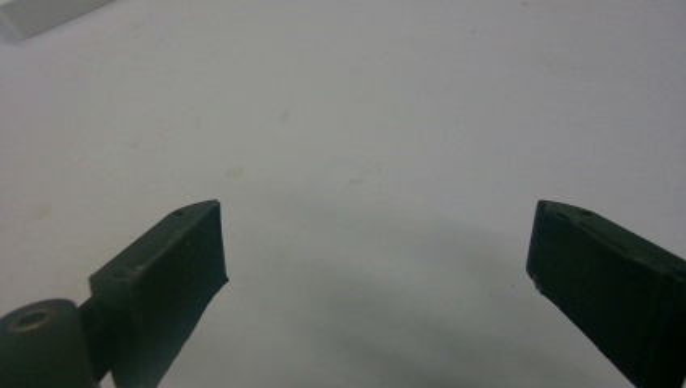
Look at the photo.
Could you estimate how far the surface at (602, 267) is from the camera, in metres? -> Approx. 0.071 m
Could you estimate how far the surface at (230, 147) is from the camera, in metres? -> Approx. 0.177 m
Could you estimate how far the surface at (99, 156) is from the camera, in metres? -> Approx. 0.179 m
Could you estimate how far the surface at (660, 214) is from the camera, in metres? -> Approx. 0.142 m
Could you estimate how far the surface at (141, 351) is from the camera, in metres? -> Approx. 0.061 m
